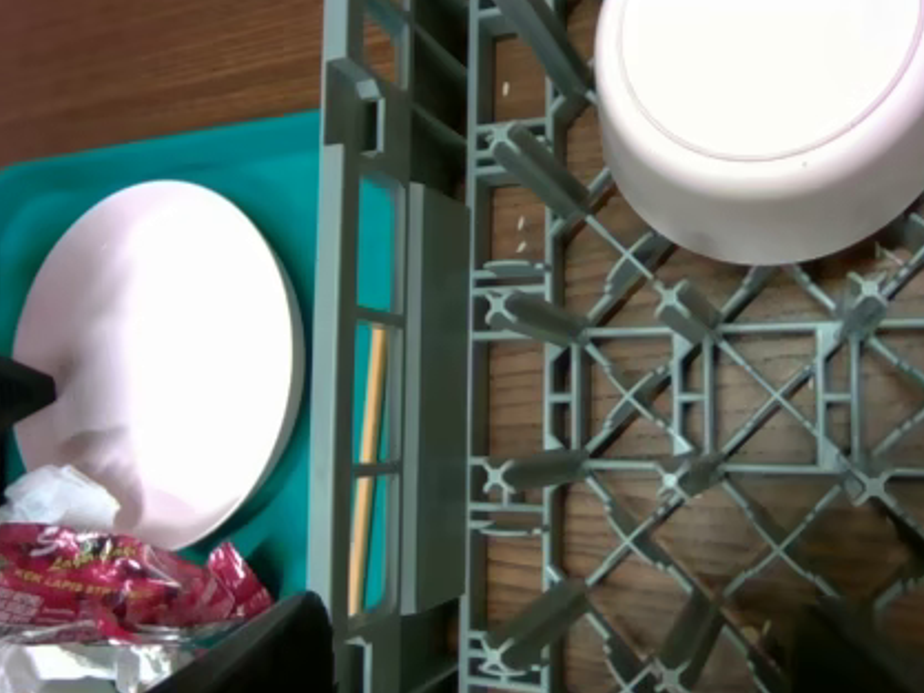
Does the teal tray @ (249, 160) appear to the left of the jaws? True or false?

true

Going by the photo, to move the shiny red snack wrapper to where the teal tray @ (249, 160) is, would you go right or left?

right

To get to the teal tray @ (249, 160), what vertical direction in the photo does the shiny red snack wrapper need to move in?

up

